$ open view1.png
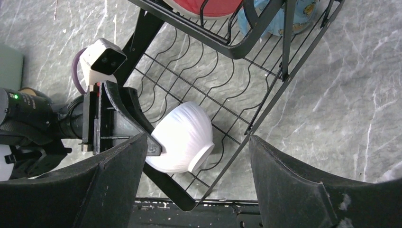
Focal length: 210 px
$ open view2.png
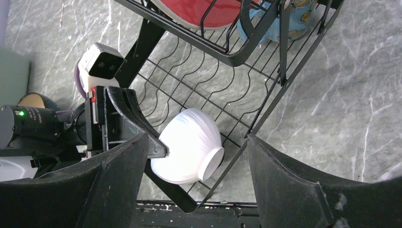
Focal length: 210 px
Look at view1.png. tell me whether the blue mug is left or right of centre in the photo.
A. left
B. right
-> B
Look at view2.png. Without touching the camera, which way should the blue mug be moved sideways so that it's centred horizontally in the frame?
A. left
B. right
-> A
